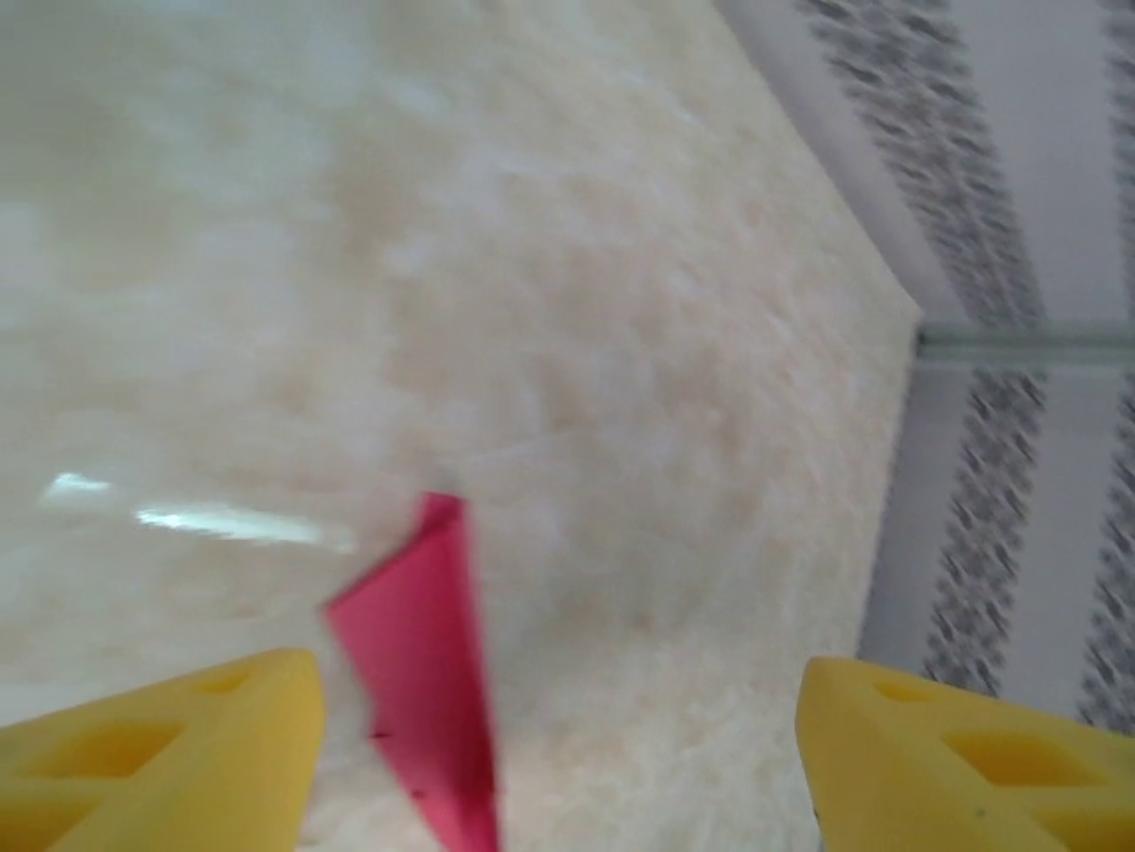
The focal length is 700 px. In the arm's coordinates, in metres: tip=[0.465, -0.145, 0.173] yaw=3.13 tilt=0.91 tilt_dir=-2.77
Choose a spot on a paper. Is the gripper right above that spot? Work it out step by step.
Paper: pixel (408, 625)
Spot straight below the gripper: (126, 495)
Offset right in the picture ~ 0.094 m
Offset up in the picture ~ -0.069 m
Picture right, in the arm's axes = (cos(yaw), sin(yaw)) = (cos(3.13), sin(3.13)) = (-1.000, 0.012)
Picture up, in the arm's axes = (-sin(yaw), cos(yaw)) = (-0.012, -1.000)
Move = offset right * picture right + offset up * picture up = 0.094 * (-1.000, 0.012) + (-0.069) * (-0.012, -1.000) = (-0.093, 0.070) m
Target = tip + move = (0.465, -0.145) + (-0.093, 0.070) = (0.372, -0.075) m
Distance to move = sqrt((-0.093)**2 + 0.070**2) = 0.116 m
Lined up (within 0.02 m)? 0.116 >= 0.02, so no
